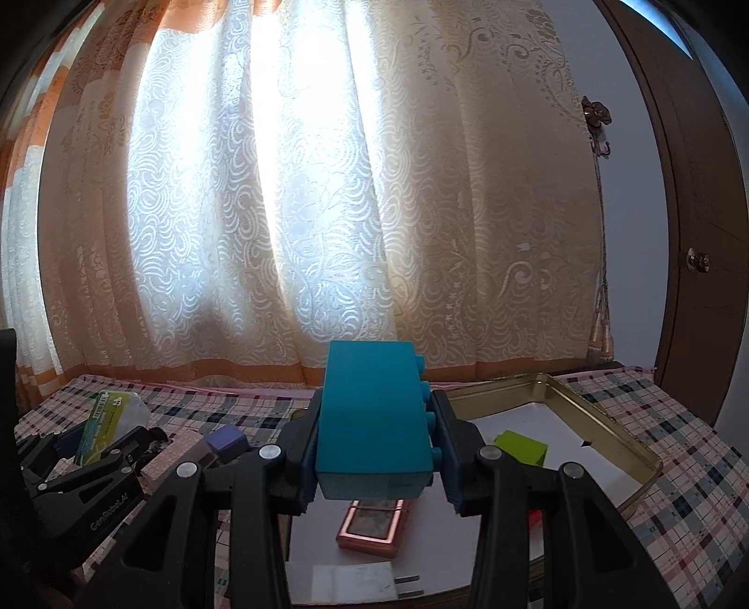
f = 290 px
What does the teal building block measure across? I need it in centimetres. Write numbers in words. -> four centimetres
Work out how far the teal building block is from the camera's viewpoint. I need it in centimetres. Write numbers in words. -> nine centimetres
